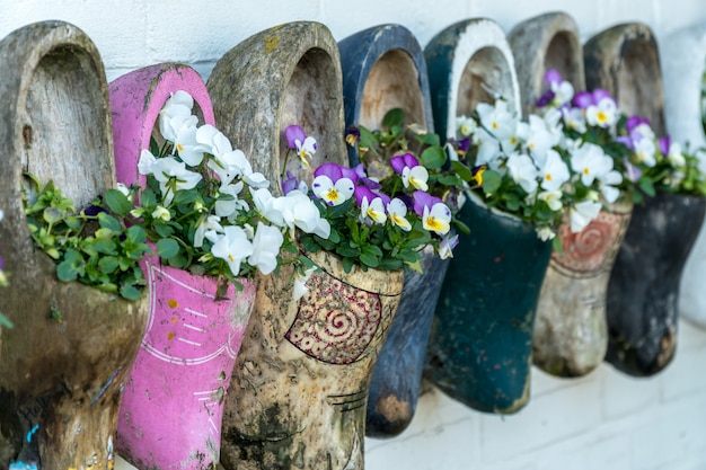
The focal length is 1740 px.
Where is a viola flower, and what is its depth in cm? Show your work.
Position in the image: (265, 248)
Edges: (263, 273), (268, 225)
Span in pixels = √((268 - 263)² + (273 - 225)²) = 48 px
Actual span ≈ 2.8 cm
Depth = focal length · actual span / span in pixels = 1740 · 2.8 / 48 = 101.5 cm
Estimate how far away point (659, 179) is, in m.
1.462
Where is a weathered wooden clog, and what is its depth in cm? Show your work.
Position in the image: (336, 309)
Edges: (282, 25), (309, 468)
Span in pixels = √((309 - 282)² + (468 - 25)²) = 444 px
Actual span ≈ 28.8 cm
Depth = focal length · actual span / span in pixels = 1740 · 28.8 / 444 = 112.9 cm
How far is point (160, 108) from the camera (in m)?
1.062
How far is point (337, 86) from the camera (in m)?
1.184
